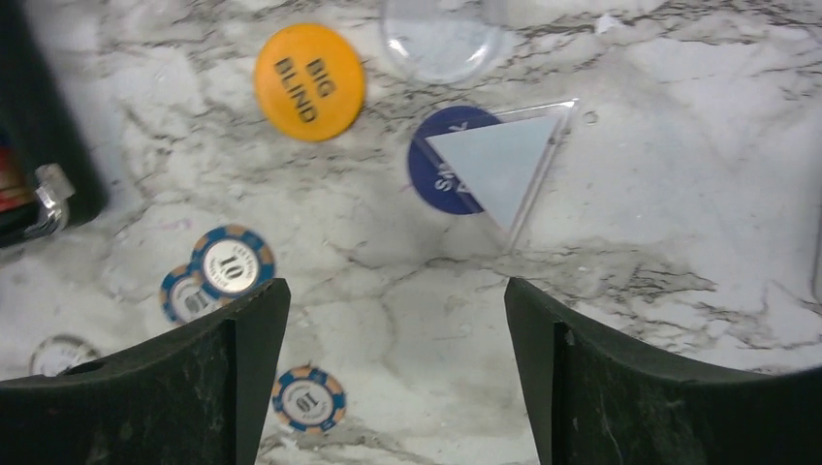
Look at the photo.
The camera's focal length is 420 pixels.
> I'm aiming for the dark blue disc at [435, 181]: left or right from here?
Right
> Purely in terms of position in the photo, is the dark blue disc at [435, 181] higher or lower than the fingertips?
Higher
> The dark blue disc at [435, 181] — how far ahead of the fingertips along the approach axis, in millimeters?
59mm
